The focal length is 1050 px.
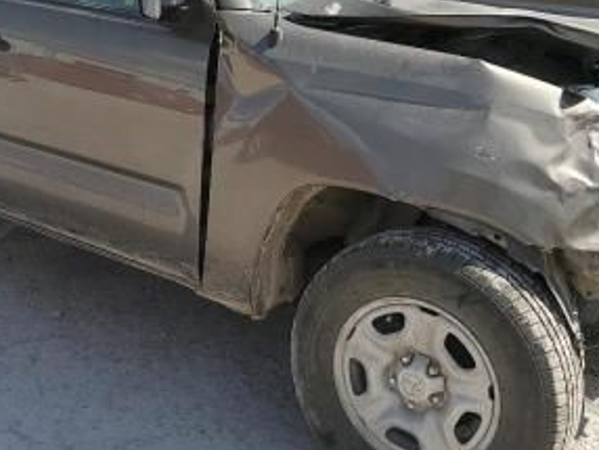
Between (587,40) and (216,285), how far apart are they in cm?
133

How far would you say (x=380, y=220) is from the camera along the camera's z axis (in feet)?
10.5

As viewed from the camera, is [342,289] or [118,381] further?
[118,381]

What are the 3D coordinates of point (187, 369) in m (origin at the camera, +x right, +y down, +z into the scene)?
(-0.41, 0.52, 3.86)

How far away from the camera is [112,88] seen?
339cm

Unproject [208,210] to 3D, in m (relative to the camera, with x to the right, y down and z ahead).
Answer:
(-0.28, -0.05, 3.27)

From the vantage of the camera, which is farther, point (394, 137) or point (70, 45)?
point (70, 45)

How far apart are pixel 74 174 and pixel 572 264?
169 centimetres

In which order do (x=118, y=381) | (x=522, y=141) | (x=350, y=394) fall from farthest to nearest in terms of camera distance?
1. (x=118, y=381)
2. (x=350, y=394)
3. (x=522, y=141)

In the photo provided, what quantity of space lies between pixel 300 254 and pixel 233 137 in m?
0.45

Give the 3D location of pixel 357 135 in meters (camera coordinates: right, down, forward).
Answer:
(0.15, -0.24, 2.86)

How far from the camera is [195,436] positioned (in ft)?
11.3

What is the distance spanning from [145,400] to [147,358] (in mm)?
291

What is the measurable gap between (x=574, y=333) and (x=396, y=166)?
661 mm

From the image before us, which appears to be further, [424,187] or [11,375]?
[11,375]

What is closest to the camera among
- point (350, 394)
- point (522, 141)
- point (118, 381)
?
point (522, 141)

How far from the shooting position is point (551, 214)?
2651 millimetres

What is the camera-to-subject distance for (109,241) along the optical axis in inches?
143

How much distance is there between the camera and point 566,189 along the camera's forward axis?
104 inches

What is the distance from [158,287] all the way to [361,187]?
1803 millimetres

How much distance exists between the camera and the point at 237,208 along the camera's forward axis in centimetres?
318

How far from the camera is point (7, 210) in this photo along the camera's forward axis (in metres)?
3.95

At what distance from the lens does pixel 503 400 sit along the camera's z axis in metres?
2.88
